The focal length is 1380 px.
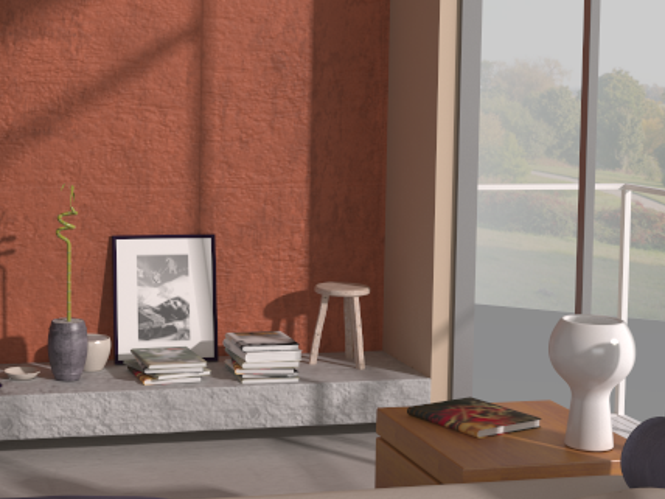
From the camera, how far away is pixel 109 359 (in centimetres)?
604

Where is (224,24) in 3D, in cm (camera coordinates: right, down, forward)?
(-47, -99, 600)

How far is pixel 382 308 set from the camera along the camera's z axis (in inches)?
252

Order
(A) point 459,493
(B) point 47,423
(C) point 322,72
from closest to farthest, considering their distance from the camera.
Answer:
(A) point 459,493, (B) point 47,423, (C) point 322,72

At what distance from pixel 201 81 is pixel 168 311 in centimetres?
102

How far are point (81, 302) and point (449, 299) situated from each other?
62.2 inches

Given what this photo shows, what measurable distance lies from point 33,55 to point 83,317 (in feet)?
3.81

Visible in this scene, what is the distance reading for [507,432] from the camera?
3902mm

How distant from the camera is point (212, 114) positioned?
603cm

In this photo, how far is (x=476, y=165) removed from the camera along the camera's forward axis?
228 inches

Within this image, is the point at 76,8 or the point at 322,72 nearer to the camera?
the point at 76,8

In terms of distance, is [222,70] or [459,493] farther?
[222,70]

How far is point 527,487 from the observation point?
3.40 metres

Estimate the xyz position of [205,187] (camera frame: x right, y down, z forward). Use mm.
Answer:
(-560, -274, 6066)

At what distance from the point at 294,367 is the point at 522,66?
684 inches

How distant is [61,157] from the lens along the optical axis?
5849 millimetres

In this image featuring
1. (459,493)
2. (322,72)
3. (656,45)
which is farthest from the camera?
(656,45)

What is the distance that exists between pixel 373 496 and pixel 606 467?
73 centimetres

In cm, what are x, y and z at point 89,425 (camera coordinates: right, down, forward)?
(-96, 69, 545)

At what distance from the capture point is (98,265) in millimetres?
5960

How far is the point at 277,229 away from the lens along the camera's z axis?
20.3ft

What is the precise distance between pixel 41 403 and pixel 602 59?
18.1 m
